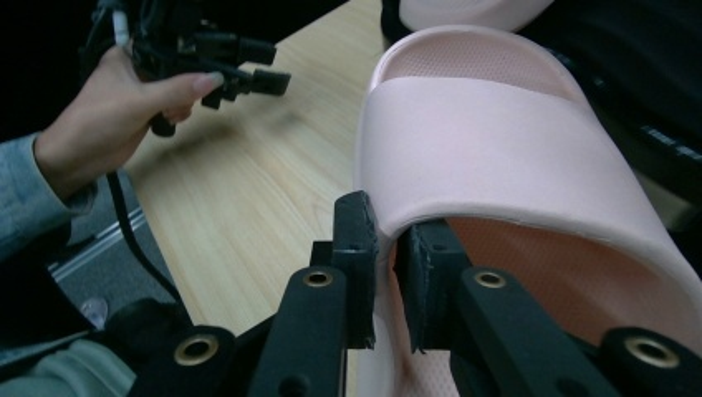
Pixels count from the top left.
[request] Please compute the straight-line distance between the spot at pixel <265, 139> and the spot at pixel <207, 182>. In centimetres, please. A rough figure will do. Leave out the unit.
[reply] 7
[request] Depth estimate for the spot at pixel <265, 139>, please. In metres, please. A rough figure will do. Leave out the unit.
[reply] 0.38
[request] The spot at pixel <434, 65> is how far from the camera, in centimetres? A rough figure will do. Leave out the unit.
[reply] 19
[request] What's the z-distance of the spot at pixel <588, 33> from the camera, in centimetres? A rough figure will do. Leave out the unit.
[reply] 19
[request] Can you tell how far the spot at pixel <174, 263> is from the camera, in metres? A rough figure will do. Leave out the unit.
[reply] 0.31
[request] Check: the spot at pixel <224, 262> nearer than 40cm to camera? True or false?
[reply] true
